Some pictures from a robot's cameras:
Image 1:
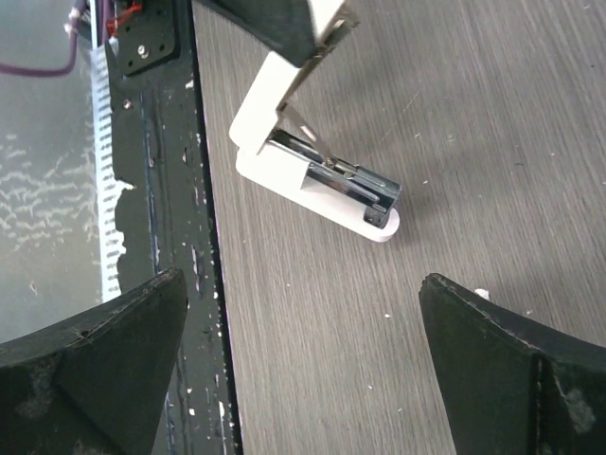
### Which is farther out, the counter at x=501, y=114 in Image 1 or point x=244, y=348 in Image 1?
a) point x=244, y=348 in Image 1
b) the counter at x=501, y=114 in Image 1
a)

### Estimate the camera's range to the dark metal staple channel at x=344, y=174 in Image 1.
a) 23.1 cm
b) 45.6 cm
a)

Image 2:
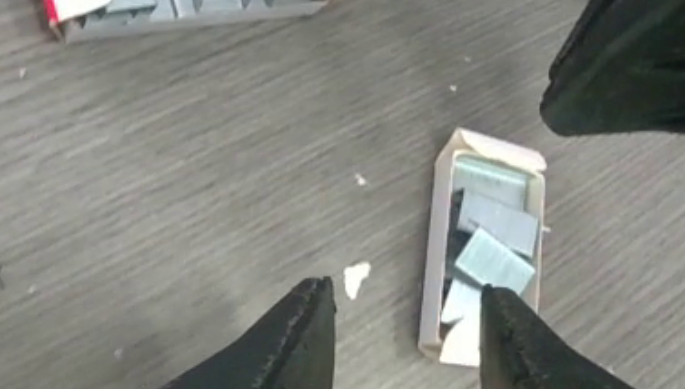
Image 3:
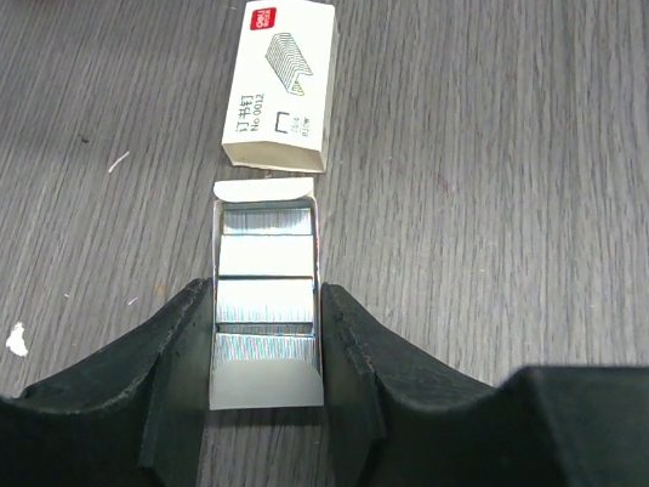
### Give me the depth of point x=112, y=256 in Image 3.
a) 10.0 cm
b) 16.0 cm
b)

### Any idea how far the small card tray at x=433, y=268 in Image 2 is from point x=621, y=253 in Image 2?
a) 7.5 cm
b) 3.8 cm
a)

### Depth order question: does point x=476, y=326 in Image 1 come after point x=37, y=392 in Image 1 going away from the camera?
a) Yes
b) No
a)

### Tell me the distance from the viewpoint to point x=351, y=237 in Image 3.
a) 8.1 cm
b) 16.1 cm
b)

